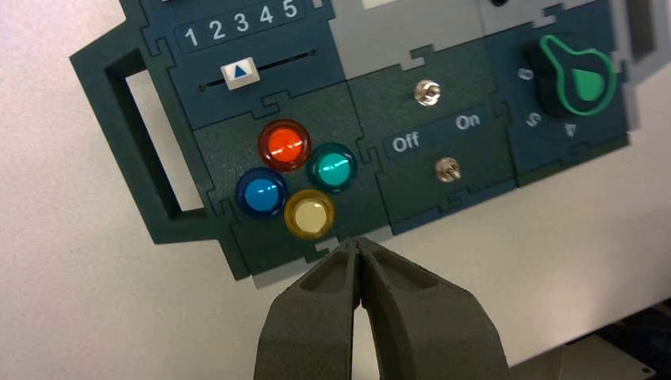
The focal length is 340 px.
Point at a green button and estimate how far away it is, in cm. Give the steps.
Position in the image: (334, 168)
Opposite edges: (317, 169), (350, 169)
Size in the image = 350 - 317 = 33 px
Actual size ~ 2.1 cm
Distance = focal length * actual size / size in the image = 340 * 2.1 / 33 = 21.6 cm
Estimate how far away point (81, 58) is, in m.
0.19
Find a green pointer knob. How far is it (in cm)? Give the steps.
Position in the image: (576, 75)
Opposite edges: (564, 42), (586, 115)
Size in the image = sqrt((586 - 564)**2 + (115 - 42)**2) = 76 px
Actual size ~ 5.0 cm
Distance = focal length * actual size / size in the image = 340 * 5.0 / 76 = 22.4 cm
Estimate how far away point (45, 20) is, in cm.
25.6
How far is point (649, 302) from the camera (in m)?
0.40
